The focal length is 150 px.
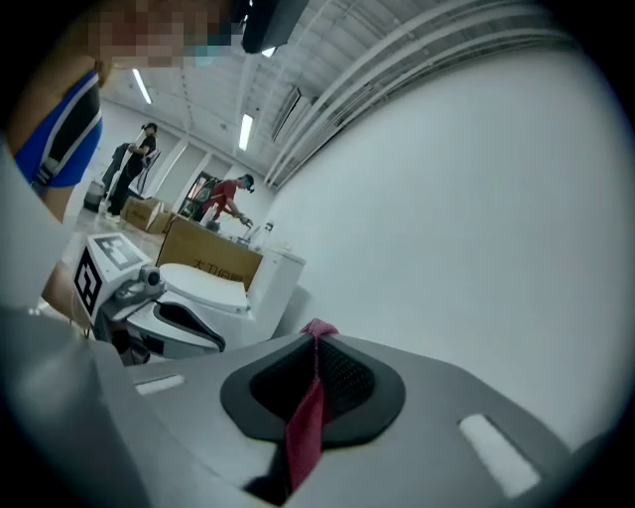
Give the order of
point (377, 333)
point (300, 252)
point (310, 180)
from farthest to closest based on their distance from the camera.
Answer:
point (310, 180) > point (300, 252) > point (377, 333)

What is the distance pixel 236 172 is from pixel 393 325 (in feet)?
16.312

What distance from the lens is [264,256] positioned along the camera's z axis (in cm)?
88.0

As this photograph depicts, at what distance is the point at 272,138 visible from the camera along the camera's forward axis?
2.402m

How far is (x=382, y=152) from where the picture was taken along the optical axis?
79.3 centimetres

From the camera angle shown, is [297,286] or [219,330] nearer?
[219,330]

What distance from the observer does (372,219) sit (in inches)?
24.71

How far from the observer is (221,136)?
285.1cm

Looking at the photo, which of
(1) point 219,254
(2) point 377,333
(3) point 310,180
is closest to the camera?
(2) point 377,333

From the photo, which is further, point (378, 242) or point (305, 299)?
point (305, 299)

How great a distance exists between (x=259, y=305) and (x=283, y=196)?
8.971ft

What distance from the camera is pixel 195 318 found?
0.150m

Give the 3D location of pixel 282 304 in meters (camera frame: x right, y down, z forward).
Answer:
(-0.149, 0.205, 0.639)

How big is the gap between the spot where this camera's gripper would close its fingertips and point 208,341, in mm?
128

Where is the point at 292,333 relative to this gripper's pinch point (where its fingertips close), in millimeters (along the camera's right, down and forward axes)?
(-113, 329, 595)

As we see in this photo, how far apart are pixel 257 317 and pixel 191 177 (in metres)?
4.872

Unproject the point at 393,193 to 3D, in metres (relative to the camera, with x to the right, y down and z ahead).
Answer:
(0.341, -0.282, 0.587)

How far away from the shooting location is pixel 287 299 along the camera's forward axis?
2.122 ft

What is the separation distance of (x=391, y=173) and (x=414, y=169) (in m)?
0.131

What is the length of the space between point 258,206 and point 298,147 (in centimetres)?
212.6

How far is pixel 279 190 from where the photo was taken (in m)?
3.874

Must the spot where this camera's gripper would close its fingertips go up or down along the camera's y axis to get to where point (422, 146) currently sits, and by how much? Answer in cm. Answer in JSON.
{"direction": "up", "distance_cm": 59.9}

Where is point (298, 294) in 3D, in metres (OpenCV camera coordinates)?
(-0.101, 0.206, 0.831)

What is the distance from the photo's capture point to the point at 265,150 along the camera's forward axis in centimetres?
305.5

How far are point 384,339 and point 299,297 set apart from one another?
52.3 centimetres

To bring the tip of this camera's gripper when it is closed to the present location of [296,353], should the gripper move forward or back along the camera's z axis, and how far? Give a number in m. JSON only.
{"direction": "back", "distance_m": 0.028}

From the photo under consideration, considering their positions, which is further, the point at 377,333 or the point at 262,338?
the point at 262,338
